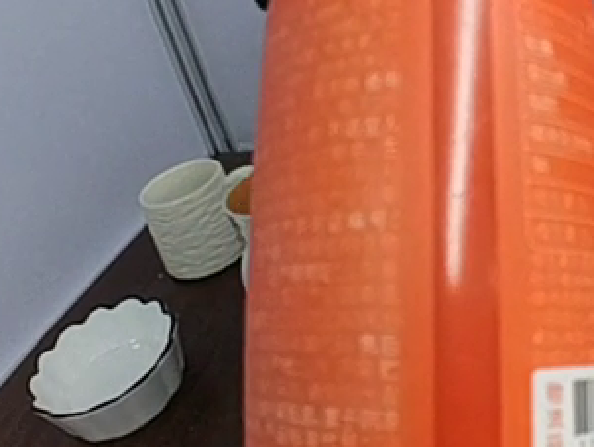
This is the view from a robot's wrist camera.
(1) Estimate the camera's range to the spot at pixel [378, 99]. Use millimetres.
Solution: Looks like 72 millimetres.
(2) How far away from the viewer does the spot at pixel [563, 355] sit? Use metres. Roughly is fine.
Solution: The spot at pixel [563, 355] sits about 0.07 metres away.
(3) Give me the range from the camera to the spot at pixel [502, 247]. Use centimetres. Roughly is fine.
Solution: It's roughly 7 centimetres from the lens.
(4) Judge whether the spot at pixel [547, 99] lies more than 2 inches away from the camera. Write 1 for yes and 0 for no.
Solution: 1
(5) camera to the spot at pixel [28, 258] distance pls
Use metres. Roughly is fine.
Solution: I'd estimate 0.69 metres.
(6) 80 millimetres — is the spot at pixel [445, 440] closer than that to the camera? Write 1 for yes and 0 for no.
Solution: 1
